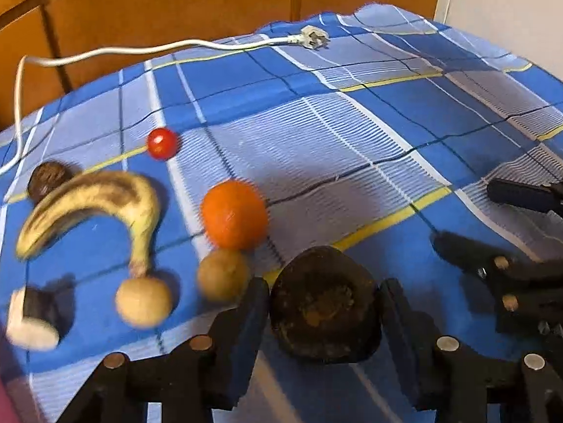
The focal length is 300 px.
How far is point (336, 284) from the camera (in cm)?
10.9
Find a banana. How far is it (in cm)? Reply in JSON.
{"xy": [124, 196], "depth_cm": 15.8}
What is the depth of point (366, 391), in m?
0.115
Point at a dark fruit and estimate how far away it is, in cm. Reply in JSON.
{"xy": [323, 309], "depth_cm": 10.5}
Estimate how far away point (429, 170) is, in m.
0.220
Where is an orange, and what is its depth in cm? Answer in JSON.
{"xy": [233, 214], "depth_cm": 14.2}
